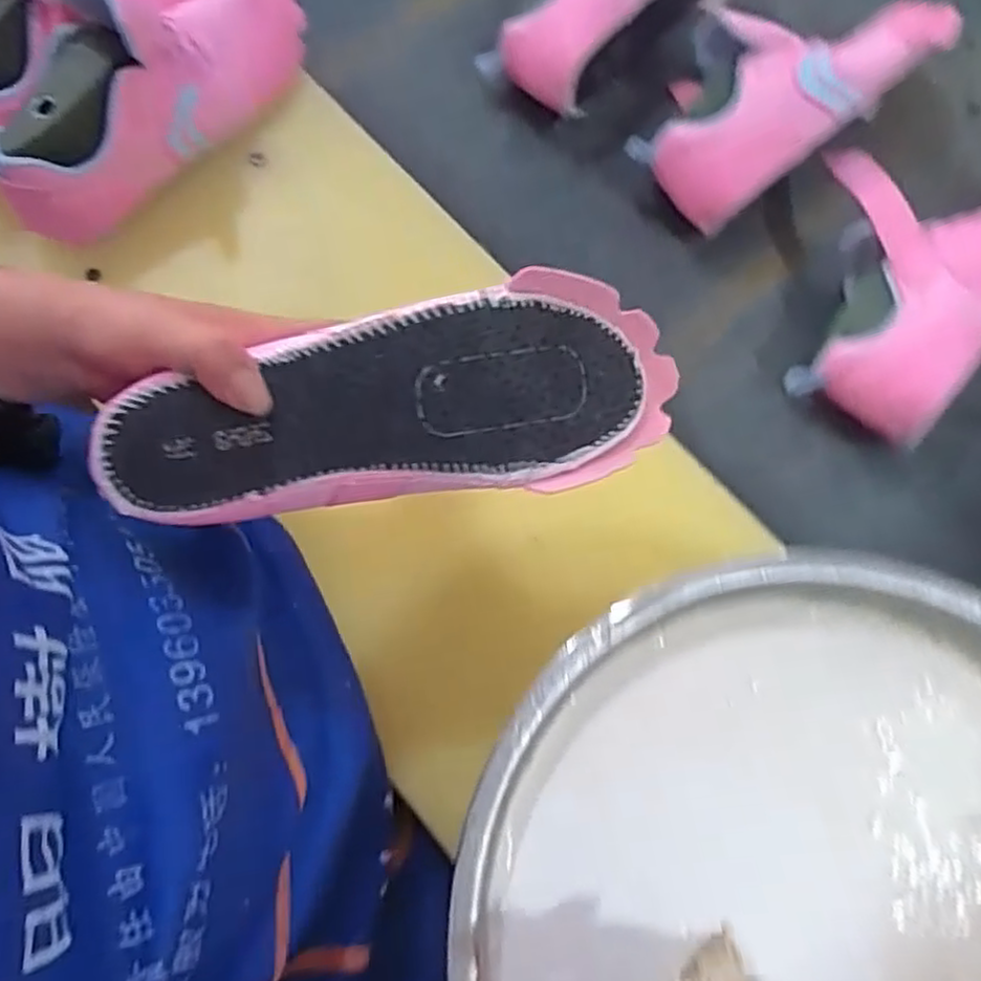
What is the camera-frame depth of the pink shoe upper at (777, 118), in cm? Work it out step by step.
Edges: (682, 219), (952, 5)
Actual size parallel to the image plane ~ 25.8 cm
Size in the image = sqrt((952 - 682)**2 + (219 - 5)**2) = 345 px
Focal length ~ 750 px
Distance = focal length * actual size / size in the image = 750 * 25.8 / 345 = 56.1 cm
